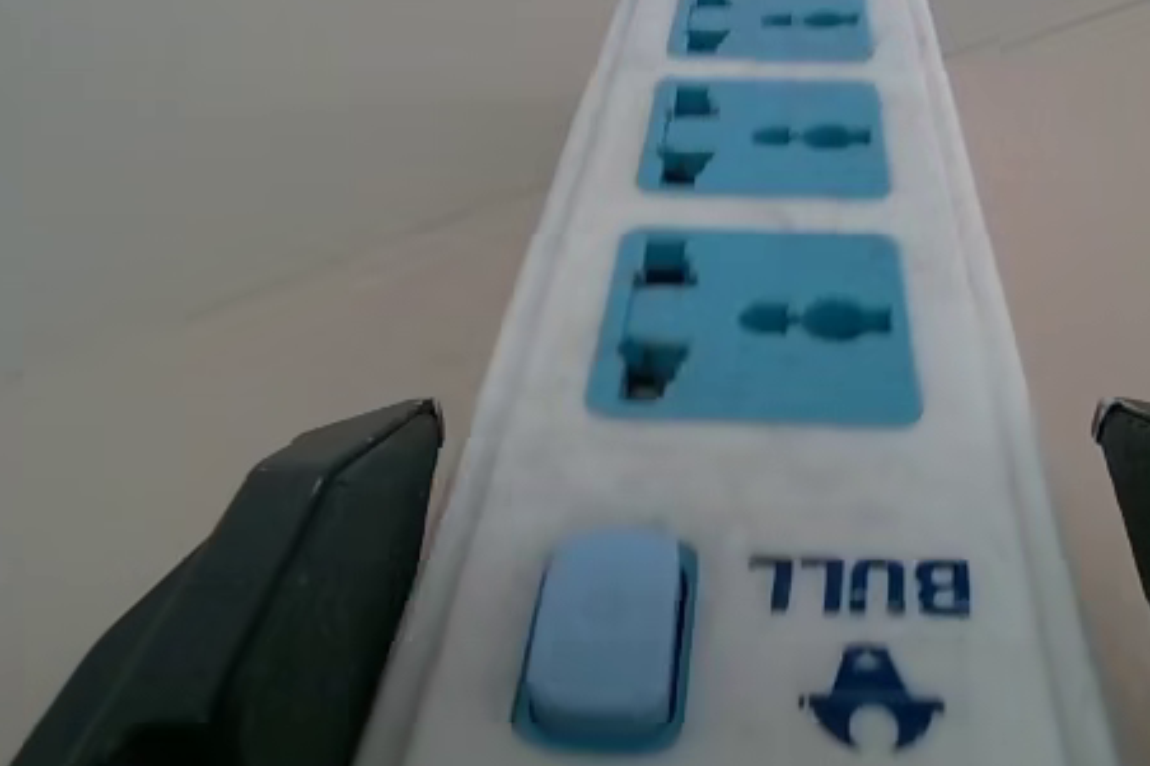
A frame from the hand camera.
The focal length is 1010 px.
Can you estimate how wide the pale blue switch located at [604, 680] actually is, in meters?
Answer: approx. 0.011 m
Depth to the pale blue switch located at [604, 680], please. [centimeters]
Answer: approx. 7.0 cm
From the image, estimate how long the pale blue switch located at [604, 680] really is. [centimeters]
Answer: approx. 1.7 cm
